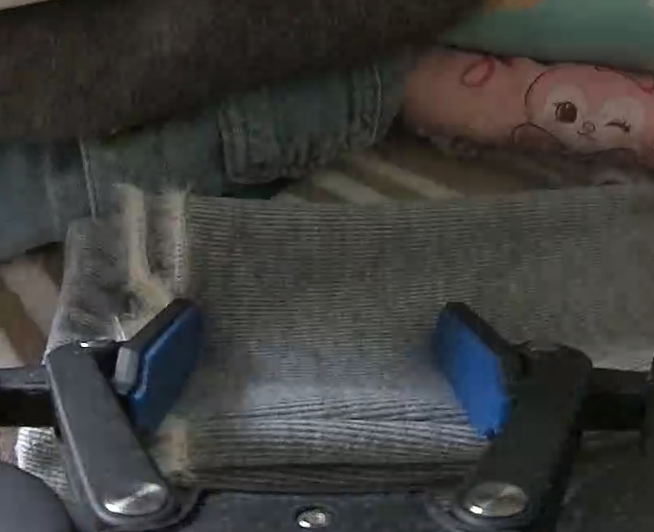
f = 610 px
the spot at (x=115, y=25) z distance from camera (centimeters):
15.9
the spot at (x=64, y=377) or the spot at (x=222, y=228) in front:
spot at (x=64, y=377)
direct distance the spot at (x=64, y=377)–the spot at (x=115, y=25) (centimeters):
11.3
